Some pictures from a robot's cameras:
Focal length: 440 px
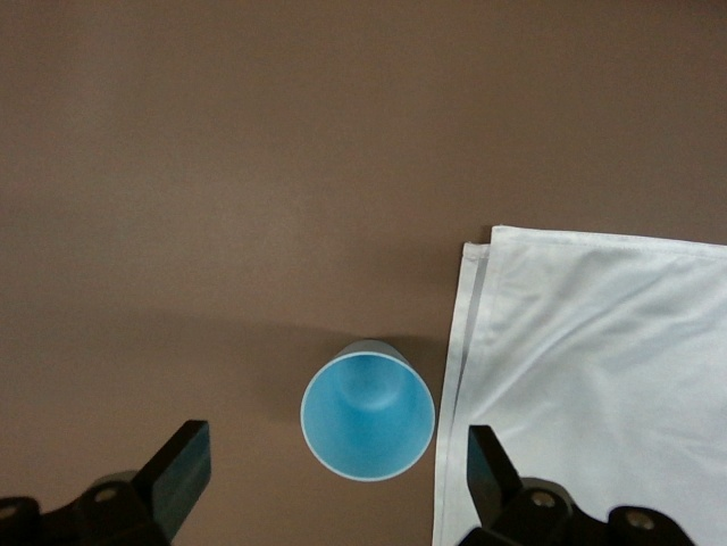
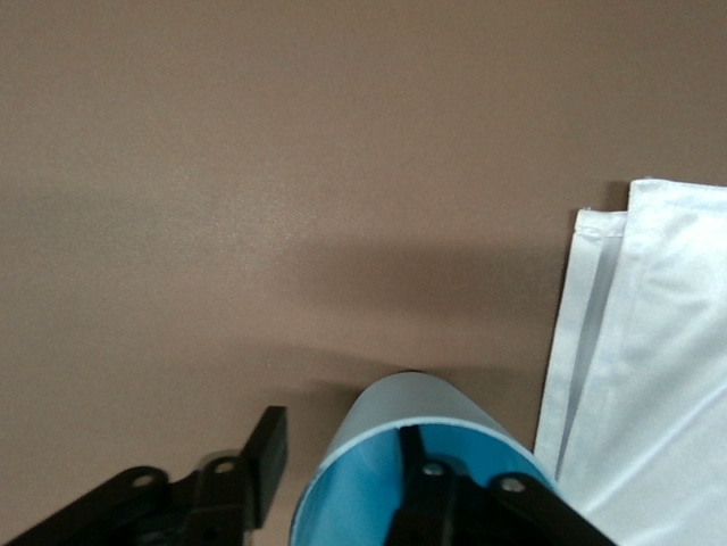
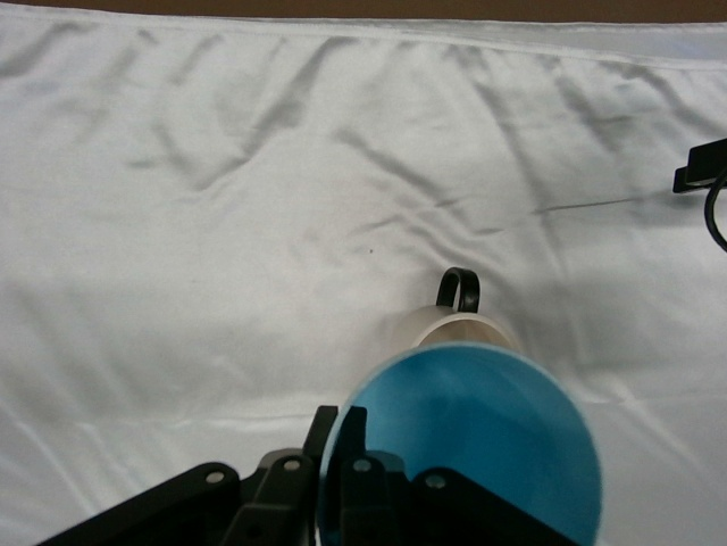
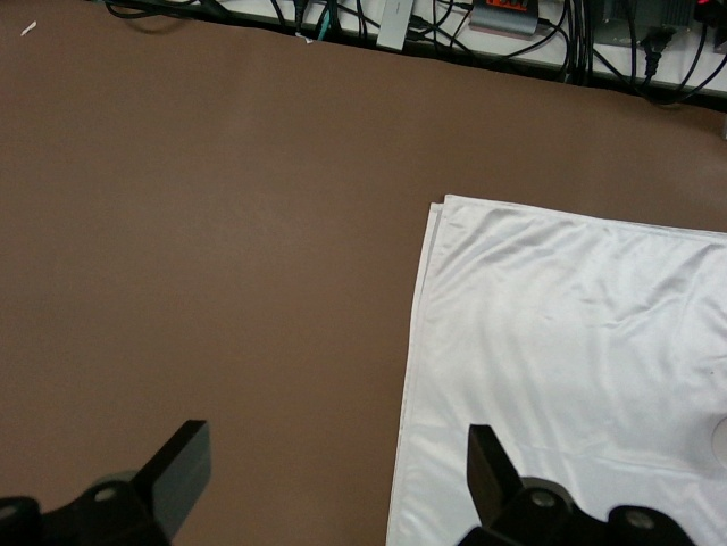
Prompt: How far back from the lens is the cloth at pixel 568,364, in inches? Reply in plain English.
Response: Depth: 25.2 in.

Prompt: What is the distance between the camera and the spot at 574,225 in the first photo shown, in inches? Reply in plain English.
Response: Approximately 12.7 in.

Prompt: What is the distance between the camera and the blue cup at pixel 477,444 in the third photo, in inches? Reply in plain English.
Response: Roughly 7.1 in from the viewpoint.

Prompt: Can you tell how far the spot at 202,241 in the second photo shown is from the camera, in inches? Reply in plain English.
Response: I'd say 7.7 in.

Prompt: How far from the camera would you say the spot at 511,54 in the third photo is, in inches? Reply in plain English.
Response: Roughly 15.9 in from the viewpoint.

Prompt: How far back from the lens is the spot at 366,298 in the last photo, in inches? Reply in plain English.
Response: Close to 25.4 in.

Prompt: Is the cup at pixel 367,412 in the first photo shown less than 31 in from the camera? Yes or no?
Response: yes

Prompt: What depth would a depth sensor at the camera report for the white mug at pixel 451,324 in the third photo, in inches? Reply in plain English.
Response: I'd estimate 13.1 in.

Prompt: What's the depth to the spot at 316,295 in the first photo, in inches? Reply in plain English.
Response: Its depth is about 13.1 in.

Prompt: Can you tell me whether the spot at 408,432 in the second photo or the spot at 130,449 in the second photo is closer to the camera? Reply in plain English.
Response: The spot at 408,432 in the second photo is closest.

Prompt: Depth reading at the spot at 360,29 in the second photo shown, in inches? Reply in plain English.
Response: The camera is 7.5 in from the spot at 360,29 in the second photo shown.

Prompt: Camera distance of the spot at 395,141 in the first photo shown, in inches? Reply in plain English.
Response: Depth: 12.7 in.

